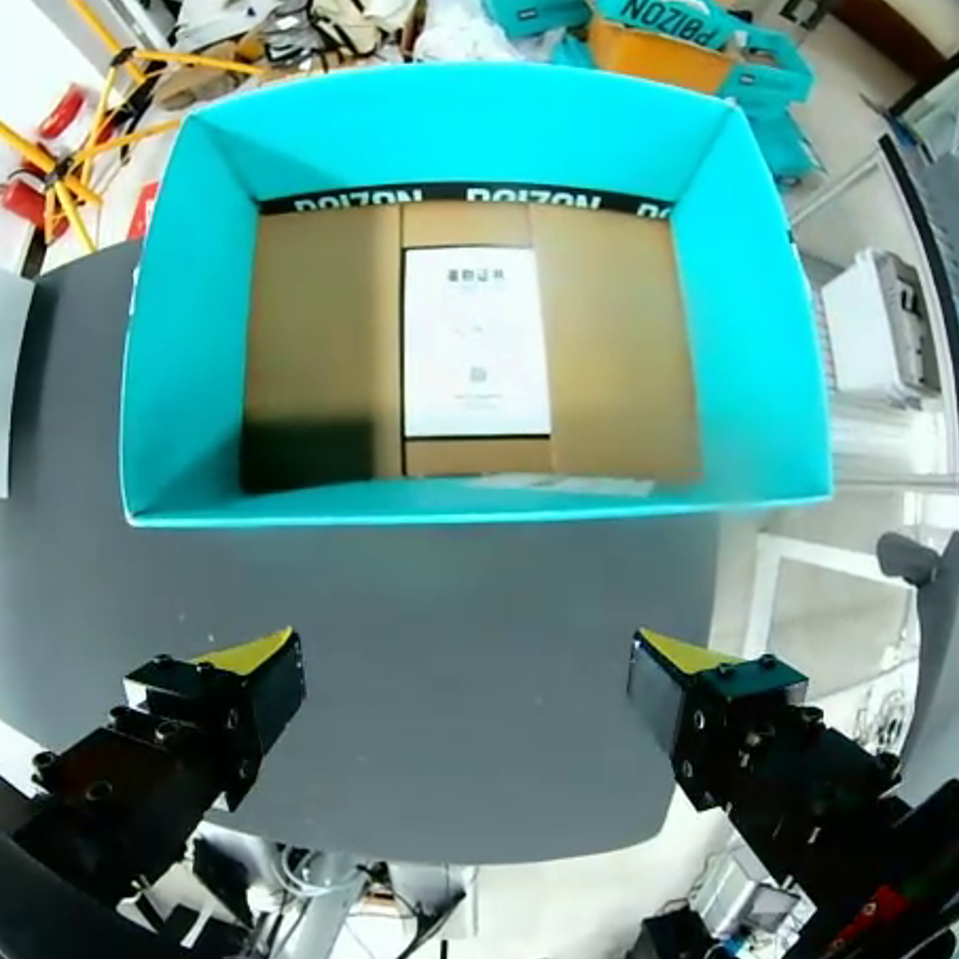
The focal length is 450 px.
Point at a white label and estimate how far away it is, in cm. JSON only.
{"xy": [475, 360], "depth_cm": 34.7}
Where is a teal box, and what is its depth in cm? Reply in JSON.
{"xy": [267, 151], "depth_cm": 25.2}
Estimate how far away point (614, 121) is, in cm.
23.4
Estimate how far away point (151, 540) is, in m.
0.347
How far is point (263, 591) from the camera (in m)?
0.349
